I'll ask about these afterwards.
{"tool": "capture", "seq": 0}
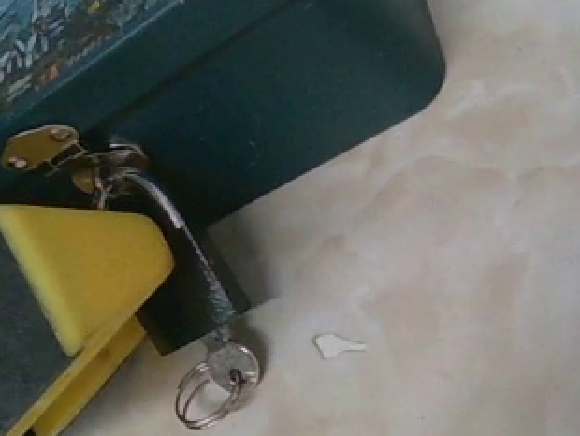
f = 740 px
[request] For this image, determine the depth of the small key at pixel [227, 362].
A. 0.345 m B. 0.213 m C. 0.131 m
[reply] B. 0.213 m
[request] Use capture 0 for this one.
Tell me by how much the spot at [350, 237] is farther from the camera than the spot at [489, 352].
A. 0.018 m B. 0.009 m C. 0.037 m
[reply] C. 0.037 m
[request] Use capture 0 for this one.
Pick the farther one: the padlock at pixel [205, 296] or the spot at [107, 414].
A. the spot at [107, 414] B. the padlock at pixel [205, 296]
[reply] A. the spot at [107, 414]
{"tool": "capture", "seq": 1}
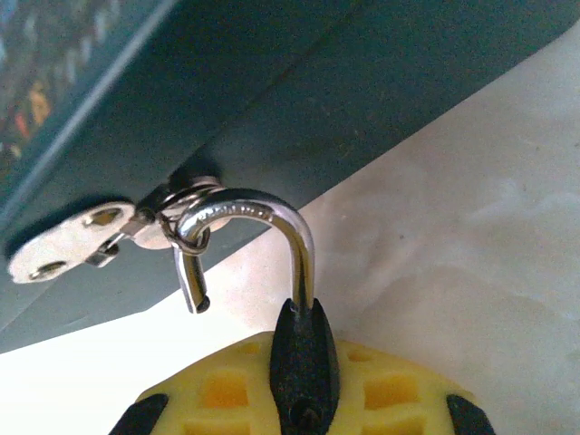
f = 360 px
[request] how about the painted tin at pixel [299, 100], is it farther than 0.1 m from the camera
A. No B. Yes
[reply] A. No
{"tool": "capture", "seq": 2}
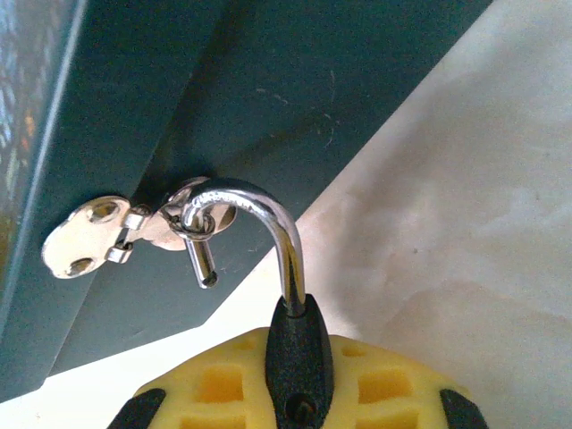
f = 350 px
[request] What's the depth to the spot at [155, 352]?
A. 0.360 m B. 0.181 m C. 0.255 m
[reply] B. 0.181 m
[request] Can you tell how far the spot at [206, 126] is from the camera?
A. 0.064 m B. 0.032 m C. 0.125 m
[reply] A. 0.064 m
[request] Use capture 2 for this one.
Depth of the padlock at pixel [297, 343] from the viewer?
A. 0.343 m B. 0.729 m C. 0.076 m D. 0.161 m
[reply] C. 0.076 m
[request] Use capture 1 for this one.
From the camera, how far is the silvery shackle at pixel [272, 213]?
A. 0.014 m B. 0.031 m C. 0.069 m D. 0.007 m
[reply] C. 0.069 m
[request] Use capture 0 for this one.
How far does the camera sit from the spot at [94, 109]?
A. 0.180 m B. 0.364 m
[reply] A. 0.180 m
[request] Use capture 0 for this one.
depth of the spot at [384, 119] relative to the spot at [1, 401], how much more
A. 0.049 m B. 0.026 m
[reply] A. 0.049 m
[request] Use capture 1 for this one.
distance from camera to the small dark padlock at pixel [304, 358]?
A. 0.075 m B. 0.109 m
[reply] A. 0.075 m
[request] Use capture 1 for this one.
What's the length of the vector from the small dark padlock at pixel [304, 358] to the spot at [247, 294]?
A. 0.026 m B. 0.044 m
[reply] B. 0.044 m
